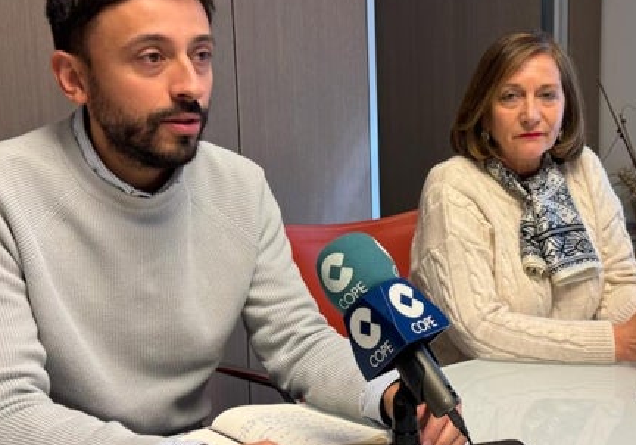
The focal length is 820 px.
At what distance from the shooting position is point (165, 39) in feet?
4.03

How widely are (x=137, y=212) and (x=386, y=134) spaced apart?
330 cm

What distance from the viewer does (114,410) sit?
1318 millimetres

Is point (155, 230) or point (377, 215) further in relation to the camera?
point (377, 215)

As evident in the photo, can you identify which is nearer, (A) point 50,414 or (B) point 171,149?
(A) point 50,414

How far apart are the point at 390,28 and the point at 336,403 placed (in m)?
3.40

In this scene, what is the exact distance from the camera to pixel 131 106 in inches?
49.1

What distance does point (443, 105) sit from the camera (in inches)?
166

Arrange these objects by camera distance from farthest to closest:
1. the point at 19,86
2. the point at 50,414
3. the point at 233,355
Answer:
the point at 233,355 → the point at 19,86 → the point at 50,414

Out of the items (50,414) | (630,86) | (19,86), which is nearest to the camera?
(50,414)

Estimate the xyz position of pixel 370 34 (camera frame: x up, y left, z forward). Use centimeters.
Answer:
(67, -19, 291)

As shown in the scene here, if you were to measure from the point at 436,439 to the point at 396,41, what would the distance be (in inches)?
140

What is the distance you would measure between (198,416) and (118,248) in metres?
0.35

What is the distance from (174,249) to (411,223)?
2.72 feet

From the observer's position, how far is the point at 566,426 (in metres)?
1.20

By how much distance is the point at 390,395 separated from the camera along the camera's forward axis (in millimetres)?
1146

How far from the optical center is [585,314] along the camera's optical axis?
176 centimetres

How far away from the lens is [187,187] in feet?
4.70

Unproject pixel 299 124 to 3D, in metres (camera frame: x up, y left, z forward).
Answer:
(0.33, 0.06, 2.72)

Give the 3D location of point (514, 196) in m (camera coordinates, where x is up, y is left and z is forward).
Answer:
(0.06, -0.42, 1.77)

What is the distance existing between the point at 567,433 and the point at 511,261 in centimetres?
57

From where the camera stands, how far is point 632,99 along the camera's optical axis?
3756 mm

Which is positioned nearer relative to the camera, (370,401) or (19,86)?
(370,401)
